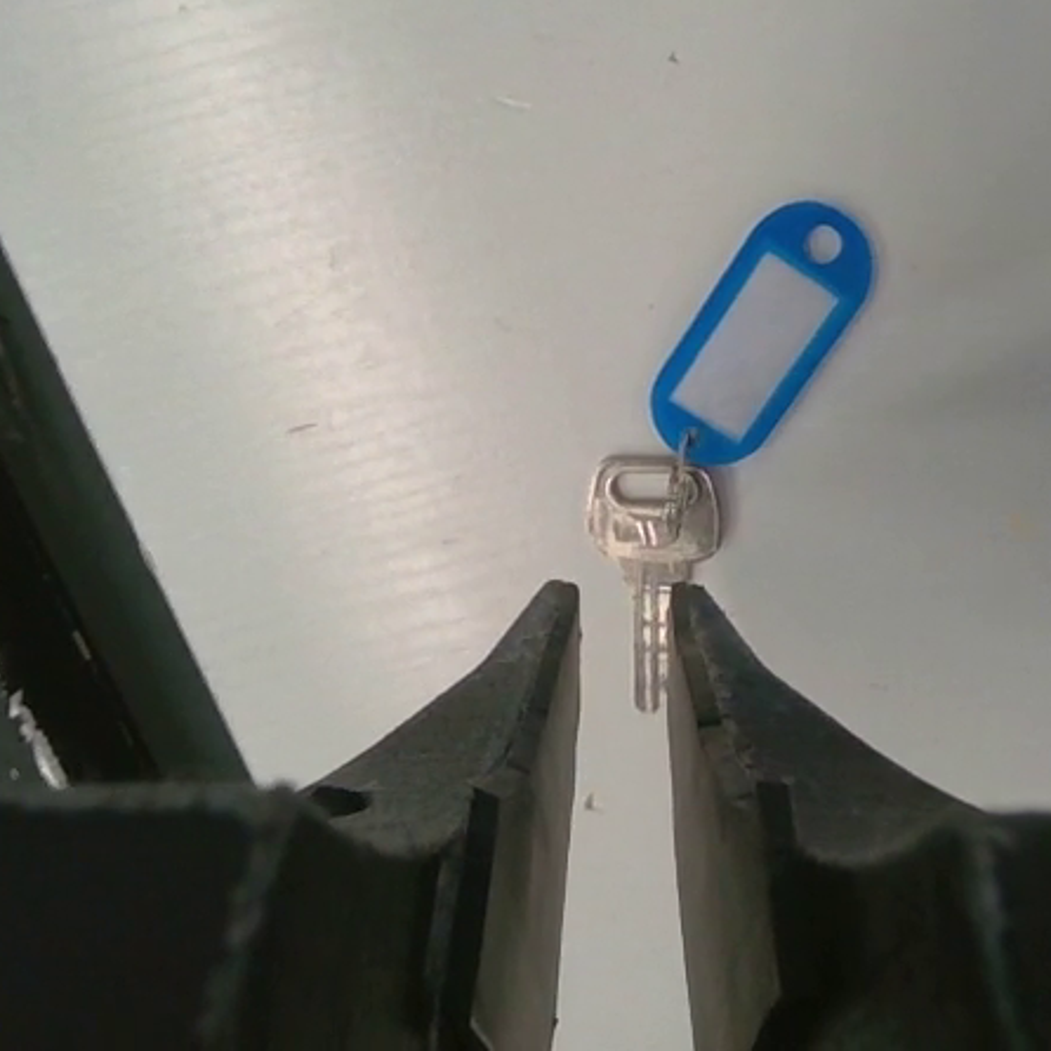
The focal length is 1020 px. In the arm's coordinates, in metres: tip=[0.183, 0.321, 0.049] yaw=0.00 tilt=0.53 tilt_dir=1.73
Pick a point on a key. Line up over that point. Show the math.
Key: at (656, 531)
Where the gripper would land: (640, 505)
Gap right in the image ≈ 0.003 m
Gap up in the image ≈ -0.005 m
Image right, in the arm's axes = (cos(yaw), sin(yaw)) = (cos(0.00), sin(0.00)) = (1.000, 0.000)
Image up, in the arm's axes = (-sin(yaw), cos(yaw)) = (0.000, 1.000)
Move = gap right × image right + gap up × image up = 0.003 × (1.000, 0.000) + (-0.005) × (0.000, 1.000) = (0.003, -0.005) m
Goal = tip + move = (0.183, 0.321) + (0.003, -0.005) = (0.186, 0.316) m
Distance to move = √(0.003² + (-0.005)²) = 0.006 m
Lined up already (within 0.02 m)? 0.006 < 0.02, so yes
